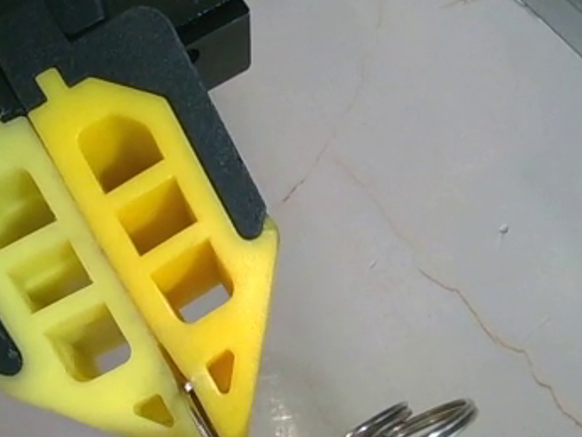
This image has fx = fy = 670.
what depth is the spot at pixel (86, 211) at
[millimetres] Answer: 97 millimetres
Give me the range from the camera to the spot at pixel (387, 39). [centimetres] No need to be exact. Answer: 30 centimetres
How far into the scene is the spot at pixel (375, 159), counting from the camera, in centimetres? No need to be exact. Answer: 28 centimetres
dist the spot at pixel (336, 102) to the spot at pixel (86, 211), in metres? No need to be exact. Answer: 0.22 metres
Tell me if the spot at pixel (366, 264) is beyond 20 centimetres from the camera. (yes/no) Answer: Yes
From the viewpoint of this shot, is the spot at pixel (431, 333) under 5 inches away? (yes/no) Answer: No
